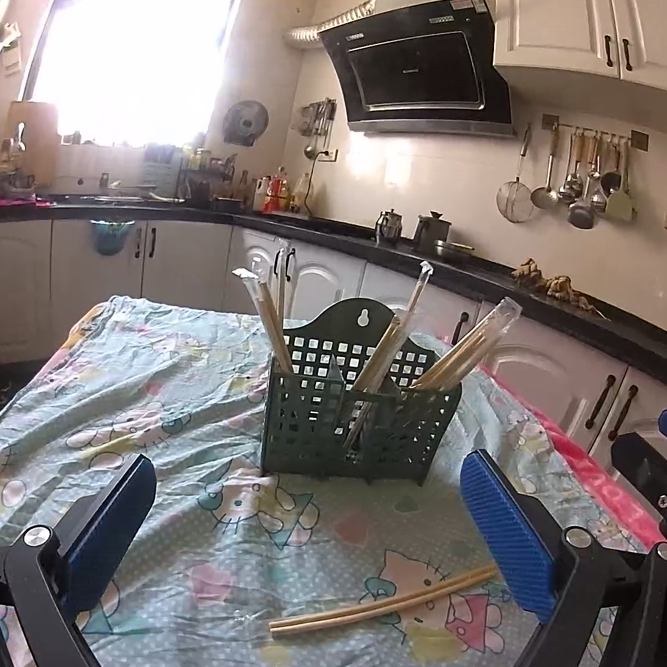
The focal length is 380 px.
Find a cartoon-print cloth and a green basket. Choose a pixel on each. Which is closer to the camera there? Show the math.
Cartoon-print cloth: at (234, 548), depth ~ 25.0 cm
Green basket: at (311, 413), depth ~ 32.2 cm
Compare the depths: 25.0 < 32.2
Closer to the camera: cartoon-print cloth
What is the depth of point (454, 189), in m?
1.354
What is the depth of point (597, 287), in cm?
97.1
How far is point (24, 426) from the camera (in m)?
0.305
